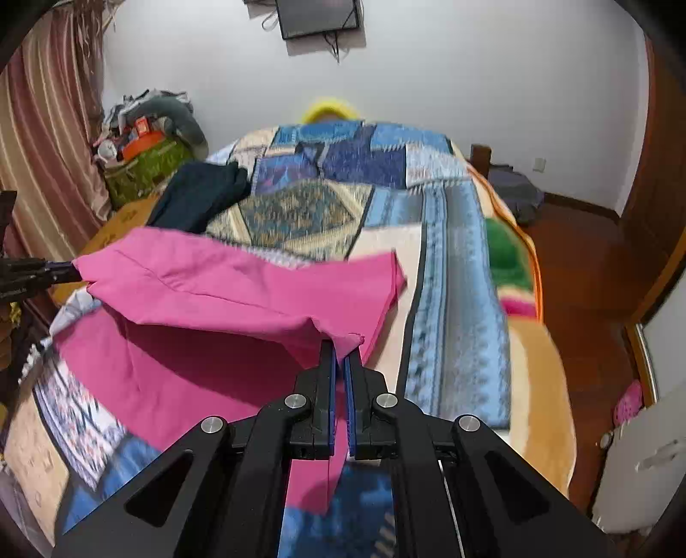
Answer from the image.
<question>What's the camera's distance to the spot at pixel [436, 274]?</question>
<answer>28.7 centimeters</answer>
<question>Is the spot at pixel [419, 147] or is the spot at pixel [428, 198] the farther one from the camera?</question>
<answer>the spot at pixel [419, 147]</answer>
<question>The spot at pixel [501, 198] and the spot at pixel [400, 472]: which is further from the camera?</question>
<answer>the spot at pixel [501, 198]</answer>
<question>For the log: distance between the spot at pixel [400, 472] and the spot at pixel [145, 134]?</question>
<answer>183.2 centimeters</answer>
<question>Give me the range from the camera to the spot at pixel [389, 118].</question>
<answer>120.5 centimeters</answer>
<question>How long would a straight line from the spot at pixel [419, 147] to the spot at pixel [436, 274] be?</question>
<answer>34.6 centimeters</answer>
<question>If I'm looking through this camera, how far away is the spot at pixel [145, 134]?</question>
<answer>109.8 centimeters</answer>
